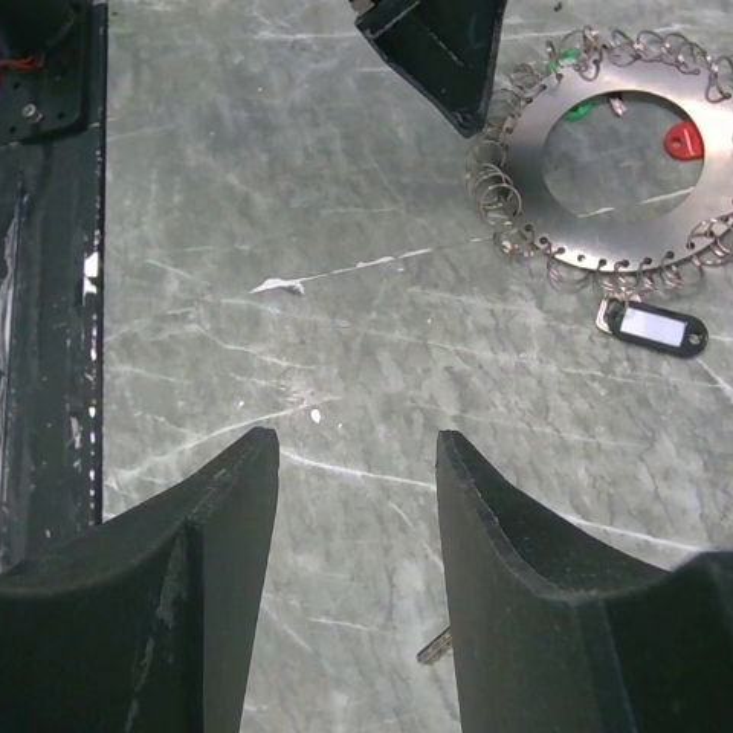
1. With y measured upward from the image's bottom edge, is the y of the red key at 683,144 less than the y of the black key tag at 660,329?
No
2. If you covered the half of the photo that doesn't show the black key tag at 660,329, which half would stay visible, left or right?
Right
3. Which direction in the camera image, left or right, would you advise sending the gripper so it ends up farther from the red key at 683,144?
Left
4. Which half of the photo should I crop off to keep the red key at 683,144, right or left?
Left
